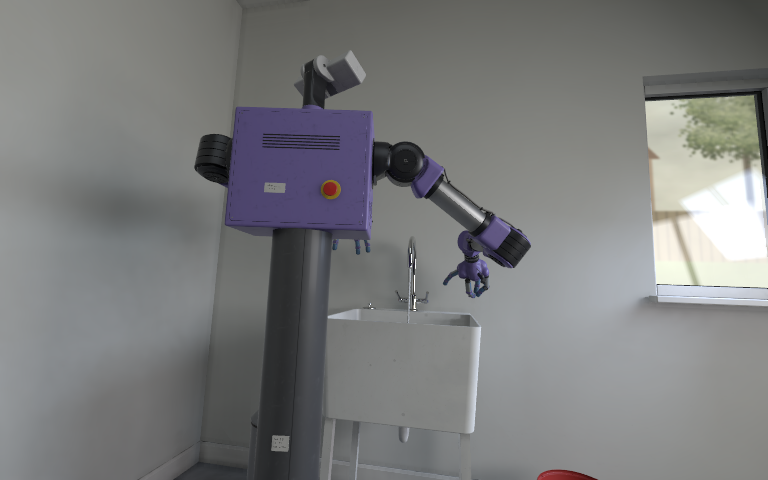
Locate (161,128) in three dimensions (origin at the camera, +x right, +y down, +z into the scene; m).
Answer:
(-1.036, -0.519, 1.582)

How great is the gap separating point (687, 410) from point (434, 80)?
6.434 feet

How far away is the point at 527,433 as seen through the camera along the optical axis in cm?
156.9

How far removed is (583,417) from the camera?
153.6cm

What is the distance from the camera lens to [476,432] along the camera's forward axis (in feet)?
5.28

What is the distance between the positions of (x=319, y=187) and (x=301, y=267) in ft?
0.64

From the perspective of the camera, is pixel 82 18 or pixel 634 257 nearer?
pixel 82 18

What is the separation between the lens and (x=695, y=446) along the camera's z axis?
1445 millimetres

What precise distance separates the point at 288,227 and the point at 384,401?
69.9cm

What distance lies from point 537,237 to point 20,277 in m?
2.00

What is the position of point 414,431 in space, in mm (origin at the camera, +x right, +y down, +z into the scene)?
(149, 935, 1660)

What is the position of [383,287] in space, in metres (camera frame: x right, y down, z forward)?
(-0.003, 0.249, 1.780)

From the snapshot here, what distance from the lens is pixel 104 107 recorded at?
132.0cm

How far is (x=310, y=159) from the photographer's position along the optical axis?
0.82 m

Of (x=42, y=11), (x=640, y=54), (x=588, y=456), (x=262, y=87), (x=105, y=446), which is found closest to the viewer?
(x=42, y=11)

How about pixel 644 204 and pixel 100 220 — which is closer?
pixel 100 220

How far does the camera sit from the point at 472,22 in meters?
1.88

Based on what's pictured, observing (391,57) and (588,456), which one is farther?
(391,57)

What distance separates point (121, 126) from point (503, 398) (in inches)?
80.70

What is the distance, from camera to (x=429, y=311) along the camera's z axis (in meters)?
1.67

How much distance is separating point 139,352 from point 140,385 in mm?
147

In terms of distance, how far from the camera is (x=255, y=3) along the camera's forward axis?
7.000 feet

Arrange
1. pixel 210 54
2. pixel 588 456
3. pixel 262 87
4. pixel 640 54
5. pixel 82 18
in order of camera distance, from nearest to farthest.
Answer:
pixel 82 18 < pixel 588 456 < pixel 640 54 < pixel 210 54 < pixel 262 87
